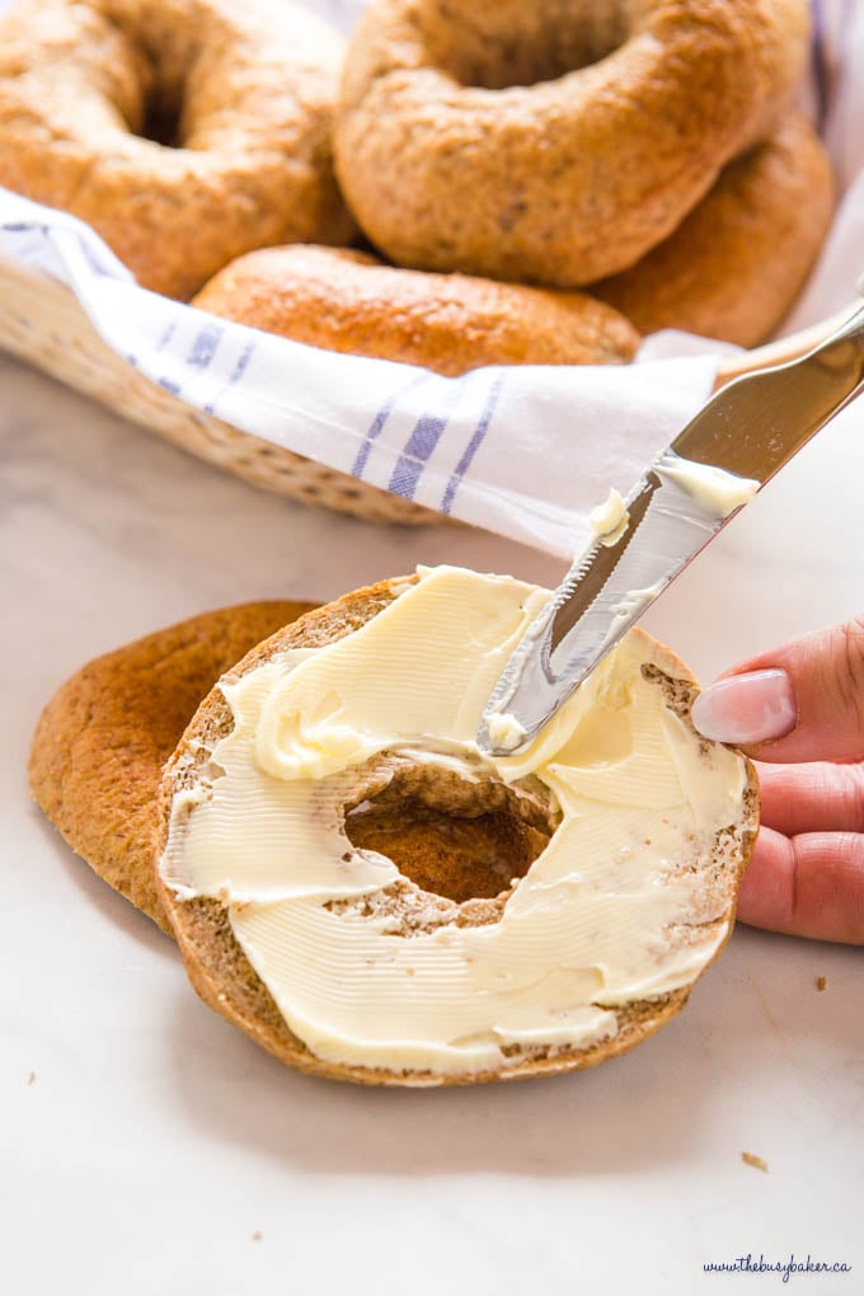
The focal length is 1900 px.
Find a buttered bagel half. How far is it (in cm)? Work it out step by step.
Pixel: (447, 843)
Edges: (162, 827), (742, 863)
Size in the image = √((742 - 162)² + (863 - 827)²) = 581 px
True size ≈ 10.2 cm
Distance from the camera = focal length × true size / size in the image = 1900 × 10.2 / 581 = 33.4 cm
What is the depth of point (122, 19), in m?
0.465
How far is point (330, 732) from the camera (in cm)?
33.7
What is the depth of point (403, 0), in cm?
43.9
